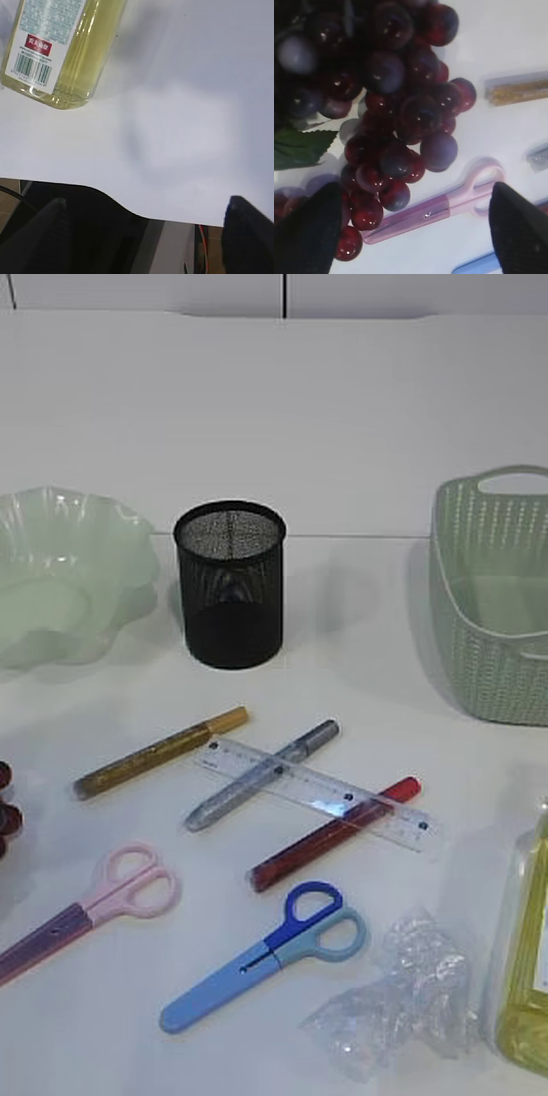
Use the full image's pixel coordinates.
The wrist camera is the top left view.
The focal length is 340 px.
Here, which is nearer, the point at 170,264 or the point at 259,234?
the point at 259,234

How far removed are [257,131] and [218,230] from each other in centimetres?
88.5

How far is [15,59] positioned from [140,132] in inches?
4.50

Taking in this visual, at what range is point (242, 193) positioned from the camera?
28.4cm

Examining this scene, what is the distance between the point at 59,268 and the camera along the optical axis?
106 mm

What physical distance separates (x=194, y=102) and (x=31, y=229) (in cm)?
20.7

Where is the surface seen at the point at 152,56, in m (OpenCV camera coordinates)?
(0.013, -0.066, 0.279)

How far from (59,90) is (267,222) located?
0.178m

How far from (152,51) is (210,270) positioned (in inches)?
39.57

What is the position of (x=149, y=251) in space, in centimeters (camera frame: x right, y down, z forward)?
(2.7, 24.9, 74.4)

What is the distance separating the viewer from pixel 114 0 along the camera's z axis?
0.805 ft

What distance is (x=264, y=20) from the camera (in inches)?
10.07

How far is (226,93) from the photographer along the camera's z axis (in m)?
0.272

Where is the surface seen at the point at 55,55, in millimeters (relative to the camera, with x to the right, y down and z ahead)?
(-55, -55, 230)

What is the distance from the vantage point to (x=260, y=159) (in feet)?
0.904

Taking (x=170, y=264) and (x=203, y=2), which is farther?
(x=170, y=264)

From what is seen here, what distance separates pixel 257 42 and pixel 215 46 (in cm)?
3.1

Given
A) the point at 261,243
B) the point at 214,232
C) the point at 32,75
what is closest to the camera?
the point at 261,243

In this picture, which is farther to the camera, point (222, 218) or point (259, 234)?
point (222, 218)

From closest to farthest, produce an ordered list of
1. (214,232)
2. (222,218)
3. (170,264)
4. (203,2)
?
(203,2), (222,218), (170,264), (214,232)

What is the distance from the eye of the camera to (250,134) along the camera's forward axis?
0.274m

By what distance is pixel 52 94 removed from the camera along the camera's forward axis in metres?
0.238

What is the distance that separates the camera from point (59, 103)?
0.794ft
